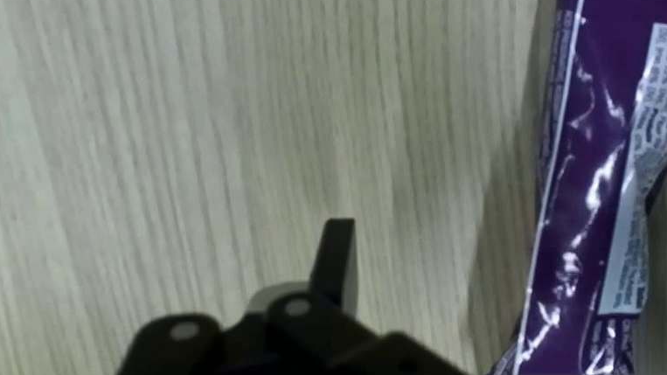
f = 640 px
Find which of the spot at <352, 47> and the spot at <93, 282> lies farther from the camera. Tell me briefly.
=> the spot at <93, 282>
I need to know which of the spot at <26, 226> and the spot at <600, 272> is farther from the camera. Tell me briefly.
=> The spot at <26, 226>.
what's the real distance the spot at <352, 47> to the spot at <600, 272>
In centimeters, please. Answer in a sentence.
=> It's about 8.6 cm.
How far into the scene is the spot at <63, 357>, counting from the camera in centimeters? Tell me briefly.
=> Maybe 20.7 cm.
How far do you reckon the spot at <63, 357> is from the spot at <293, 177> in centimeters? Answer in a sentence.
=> It's about 9.3 cm.
